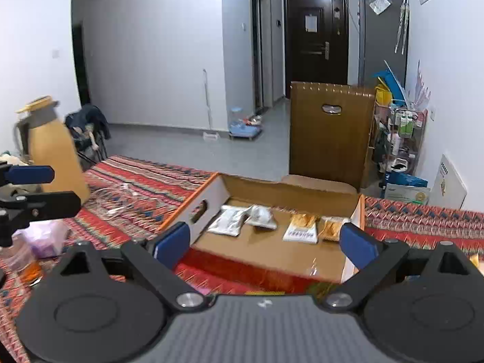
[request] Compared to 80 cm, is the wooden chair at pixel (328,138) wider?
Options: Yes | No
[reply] No
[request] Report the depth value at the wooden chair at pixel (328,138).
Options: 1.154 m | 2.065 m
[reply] 1.154 m
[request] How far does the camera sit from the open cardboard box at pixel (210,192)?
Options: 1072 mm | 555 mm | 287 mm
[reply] 555 mm
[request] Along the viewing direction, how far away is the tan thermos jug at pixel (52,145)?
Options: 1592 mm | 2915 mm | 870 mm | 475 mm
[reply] 475 mm
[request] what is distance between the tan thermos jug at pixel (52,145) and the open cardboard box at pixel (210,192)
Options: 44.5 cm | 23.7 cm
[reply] 44.5 cm
